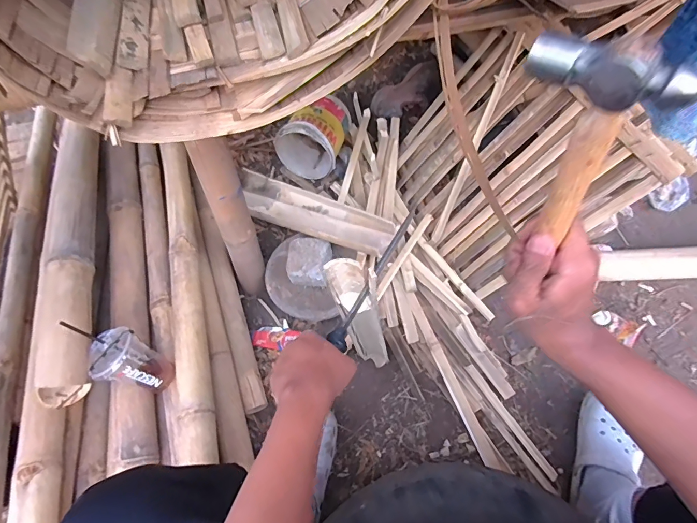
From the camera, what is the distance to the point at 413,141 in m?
1.141

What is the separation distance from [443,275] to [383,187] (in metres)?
0.288

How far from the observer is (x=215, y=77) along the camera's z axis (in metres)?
0.403

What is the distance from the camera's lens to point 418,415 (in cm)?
86.2

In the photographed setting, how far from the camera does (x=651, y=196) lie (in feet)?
3.675

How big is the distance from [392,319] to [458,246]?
0.249m

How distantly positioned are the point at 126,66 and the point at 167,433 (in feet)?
2.050

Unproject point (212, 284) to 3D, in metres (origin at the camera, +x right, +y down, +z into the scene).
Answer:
(-0.318, 0.052, 0.924)

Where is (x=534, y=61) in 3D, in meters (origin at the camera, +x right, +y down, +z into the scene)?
(0.098, -0.106, 0.210)

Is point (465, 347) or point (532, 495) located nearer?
point (532, 495)

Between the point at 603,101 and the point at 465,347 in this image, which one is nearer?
the point at 603,101

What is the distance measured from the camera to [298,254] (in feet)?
3.107

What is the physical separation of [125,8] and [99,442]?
2.393 ft

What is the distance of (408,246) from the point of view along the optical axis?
1018mm

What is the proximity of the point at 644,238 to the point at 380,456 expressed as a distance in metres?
0.915

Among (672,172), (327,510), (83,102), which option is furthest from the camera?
(327,510)

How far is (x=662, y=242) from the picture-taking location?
109.0 cm

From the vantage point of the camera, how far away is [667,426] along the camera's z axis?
31.0 centimetres

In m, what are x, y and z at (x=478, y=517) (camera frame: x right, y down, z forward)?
(0.194, 0.383, 0.592)

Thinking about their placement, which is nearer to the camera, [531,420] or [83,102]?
[83,102]

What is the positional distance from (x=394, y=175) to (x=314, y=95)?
709 mm

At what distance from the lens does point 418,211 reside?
1.096m

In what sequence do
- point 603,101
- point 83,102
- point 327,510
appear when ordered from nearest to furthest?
point 603,101 → point 83,102 → point 327,510
